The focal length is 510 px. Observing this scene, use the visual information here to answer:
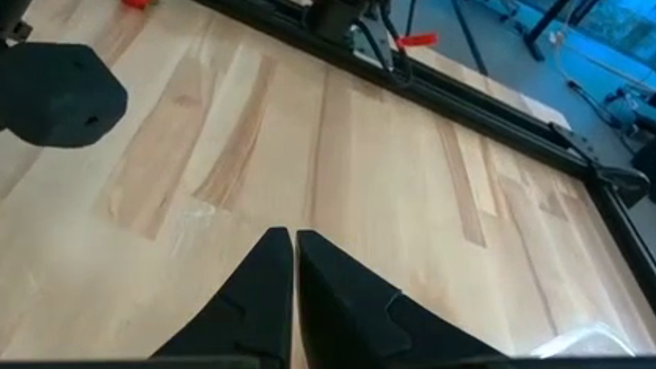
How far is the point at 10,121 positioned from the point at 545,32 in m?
4.707

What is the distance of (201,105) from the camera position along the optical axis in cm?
41.1

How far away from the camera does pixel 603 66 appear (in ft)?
14.050

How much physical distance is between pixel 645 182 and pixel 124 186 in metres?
0.615

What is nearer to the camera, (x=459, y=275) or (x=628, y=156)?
(x=459, y=275)

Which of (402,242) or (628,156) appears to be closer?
(402,242)

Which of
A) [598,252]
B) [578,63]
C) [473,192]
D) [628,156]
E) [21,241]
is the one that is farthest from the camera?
[578,63]

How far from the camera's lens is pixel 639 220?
9.793 ft

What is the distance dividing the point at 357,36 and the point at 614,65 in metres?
4.351

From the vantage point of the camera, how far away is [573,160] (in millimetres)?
657

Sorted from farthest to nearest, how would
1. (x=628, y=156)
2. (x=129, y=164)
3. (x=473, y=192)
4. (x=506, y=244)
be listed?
1. (x=628, y=156)
2. (x=473, y=192)
3. (x=506, y=244)
4. (x=129, y=164)

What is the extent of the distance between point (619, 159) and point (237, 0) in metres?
3.393

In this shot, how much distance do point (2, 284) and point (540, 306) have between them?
1.286ft

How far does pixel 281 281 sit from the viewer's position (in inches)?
3.12

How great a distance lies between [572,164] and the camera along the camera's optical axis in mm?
657

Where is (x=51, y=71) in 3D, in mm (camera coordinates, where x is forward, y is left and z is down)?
(206, 121, -49)

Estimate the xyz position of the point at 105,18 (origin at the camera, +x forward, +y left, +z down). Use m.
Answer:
(0.433, 0.201, -0.151)

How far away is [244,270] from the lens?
0.272ft

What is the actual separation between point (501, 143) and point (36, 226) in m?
0.529

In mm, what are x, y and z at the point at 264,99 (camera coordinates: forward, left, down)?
(463, 59, -78)

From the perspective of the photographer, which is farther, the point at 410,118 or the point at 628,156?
the point at 628,156

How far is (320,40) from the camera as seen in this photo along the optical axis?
1.859 feet

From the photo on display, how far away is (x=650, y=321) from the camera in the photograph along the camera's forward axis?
50.8 centimetres
